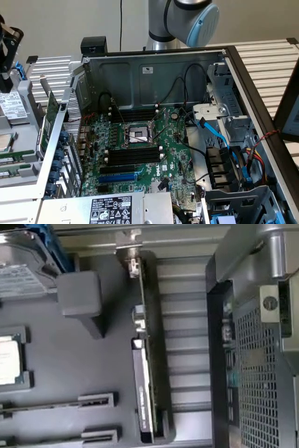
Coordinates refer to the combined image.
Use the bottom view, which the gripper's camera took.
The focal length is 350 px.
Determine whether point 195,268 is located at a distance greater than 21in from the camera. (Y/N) N
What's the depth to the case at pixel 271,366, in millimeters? About 245mm.
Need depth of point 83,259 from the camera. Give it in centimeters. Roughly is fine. About 38cm from the camera.
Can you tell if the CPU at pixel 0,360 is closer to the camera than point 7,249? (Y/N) N
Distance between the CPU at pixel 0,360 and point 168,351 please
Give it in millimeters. Approximately 176mm.
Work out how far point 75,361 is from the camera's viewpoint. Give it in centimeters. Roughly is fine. 37cm, roughly.
